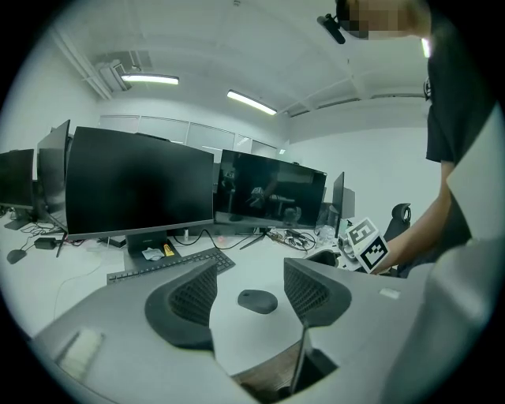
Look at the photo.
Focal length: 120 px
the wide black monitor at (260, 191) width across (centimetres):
35.8
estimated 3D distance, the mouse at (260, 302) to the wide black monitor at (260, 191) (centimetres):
46.3
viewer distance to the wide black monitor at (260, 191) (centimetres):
59.3
